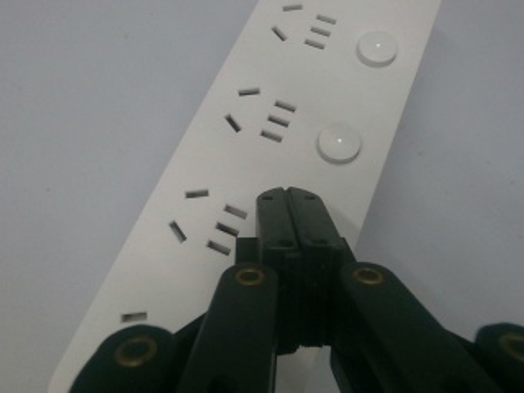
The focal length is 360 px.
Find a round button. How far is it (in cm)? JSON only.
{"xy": [375, 53], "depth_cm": 13.0}
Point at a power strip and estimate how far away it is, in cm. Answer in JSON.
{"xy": [293, 125], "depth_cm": 12.3}
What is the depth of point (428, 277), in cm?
13.6
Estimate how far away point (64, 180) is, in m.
0.154
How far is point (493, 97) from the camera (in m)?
0.160
